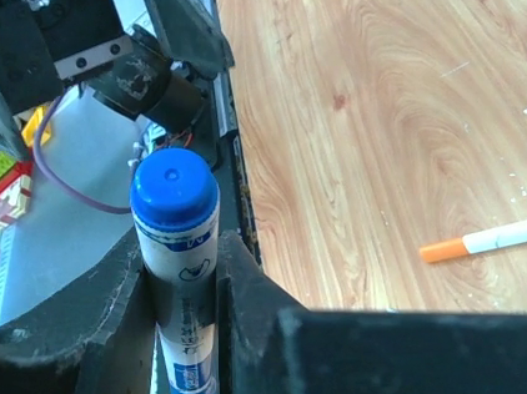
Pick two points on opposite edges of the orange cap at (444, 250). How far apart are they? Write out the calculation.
Actual size ≈ 2.7 cm
Edge pixels: (421, 255), (464, 246)
Apparent size = √((464 − 421)² + (255 − 246)²) = 44 px
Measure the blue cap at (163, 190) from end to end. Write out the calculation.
Actual size ≈ 1.4 cm
Edge pixels: (131, 190), (217, 190)
Apparent size = 217 − 131 = 86 px
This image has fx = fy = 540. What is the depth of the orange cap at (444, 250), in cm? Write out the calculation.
Distance = focal length × actual size ÷ apparent size = 540 × 2.7 ÷ 44 = 33.1 cm
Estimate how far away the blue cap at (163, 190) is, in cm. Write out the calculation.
Distance = focal length × actual size ÷ apparent size = 540 × 1.4 ÷ 86 = 8.8 cm
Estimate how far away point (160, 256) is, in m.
0.098
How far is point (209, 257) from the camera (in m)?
0.103
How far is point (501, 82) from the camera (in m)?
0.383
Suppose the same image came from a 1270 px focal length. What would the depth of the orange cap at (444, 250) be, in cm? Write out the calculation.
Distance = focal length × actual size ÷ apparent size = 1270 × 2.7 ÷ 44 = 77.9 cm
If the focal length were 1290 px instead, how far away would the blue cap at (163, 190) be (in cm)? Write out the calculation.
Distance = focal length × actual size ÷ apparent size = 1290 × 1.4 ÷ 86 = 21.0 cm
